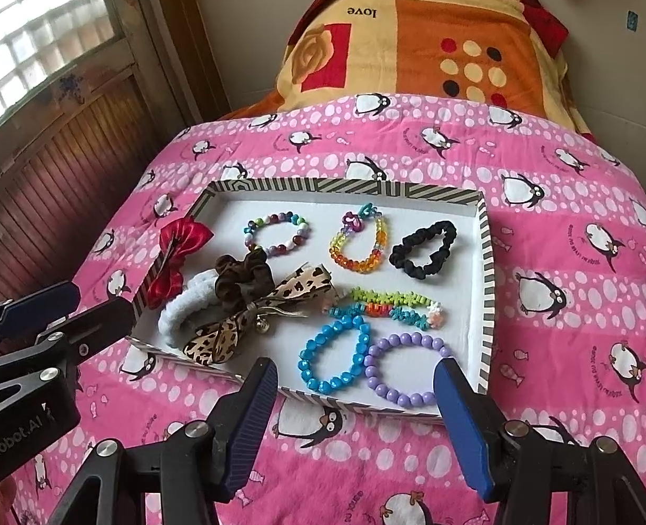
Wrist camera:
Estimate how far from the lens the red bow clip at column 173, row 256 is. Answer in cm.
approx. 30.5cm

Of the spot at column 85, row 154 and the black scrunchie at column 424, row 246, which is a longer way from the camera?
the spot at column 85, row 154

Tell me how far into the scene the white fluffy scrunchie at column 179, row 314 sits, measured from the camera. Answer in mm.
approx. 260mm

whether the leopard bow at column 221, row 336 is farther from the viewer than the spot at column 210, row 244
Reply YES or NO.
NO

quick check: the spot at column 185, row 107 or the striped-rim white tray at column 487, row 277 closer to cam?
the striped-rim white tray at column 487, row 277

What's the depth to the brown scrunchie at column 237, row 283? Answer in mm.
approx. 279mm

